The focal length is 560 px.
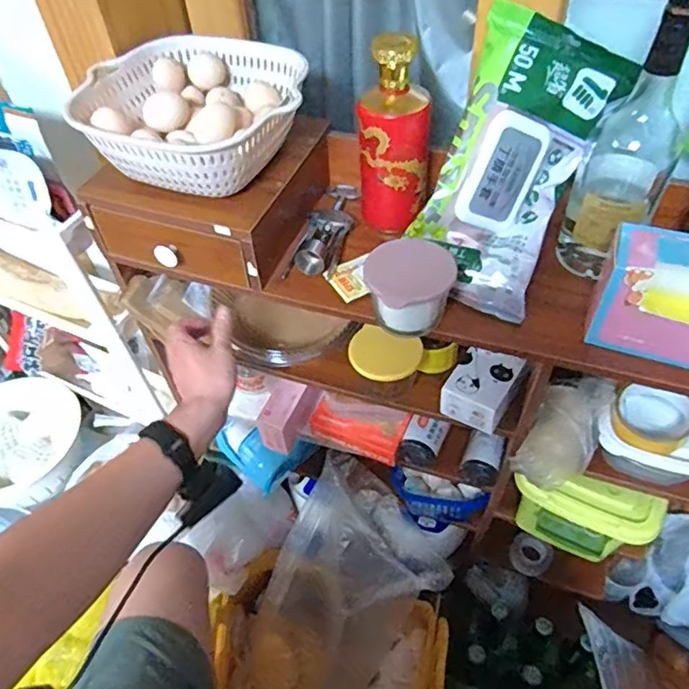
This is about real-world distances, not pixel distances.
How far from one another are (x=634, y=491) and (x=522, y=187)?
0.414 metres

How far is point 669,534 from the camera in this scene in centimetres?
104.9

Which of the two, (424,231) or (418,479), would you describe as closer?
(424,231)

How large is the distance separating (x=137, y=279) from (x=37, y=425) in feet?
1.759

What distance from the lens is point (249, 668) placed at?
98.3 centimetres

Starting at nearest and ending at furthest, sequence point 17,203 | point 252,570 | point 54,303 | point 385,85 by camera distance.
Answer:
point 385,85 < point 17,203 < point 54,303 < point 252,570

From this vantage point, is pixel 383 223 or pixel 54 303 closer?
pixel 383 223

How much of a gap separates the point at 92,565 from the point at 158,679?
0.233 meters

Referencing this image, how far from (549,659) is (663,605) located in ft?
0.952

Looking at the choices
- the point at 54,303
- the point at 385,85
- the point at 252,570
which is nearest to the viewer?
the point at 385,85

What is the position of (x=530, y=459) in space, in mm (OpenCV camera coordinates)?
(213, 132, 640)

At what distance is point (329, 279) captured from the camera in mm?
650

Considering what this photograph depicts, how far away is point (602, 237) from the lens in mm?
584

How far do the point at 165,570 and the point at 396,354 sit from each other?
427 millimetres

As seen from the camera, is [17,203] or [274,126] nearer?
[274,126]

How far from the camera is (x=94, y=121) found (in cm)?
60.2

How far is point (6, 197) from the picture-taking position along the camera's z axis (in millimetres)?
688

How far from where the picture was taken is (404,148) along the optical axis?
2.047ft

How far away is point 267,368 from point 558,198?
42.2 cm

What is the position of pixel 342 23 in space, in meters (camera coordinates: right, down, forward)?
(-0.002, -0.431, 0.751)

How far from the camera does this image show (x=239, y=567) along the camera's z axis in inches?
39.53

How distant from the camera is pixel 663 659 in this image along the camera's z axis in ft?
3.697

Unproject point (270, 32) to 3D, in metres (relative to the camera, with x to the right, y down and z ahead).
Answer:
(-0.109, -0.460, 0.823)
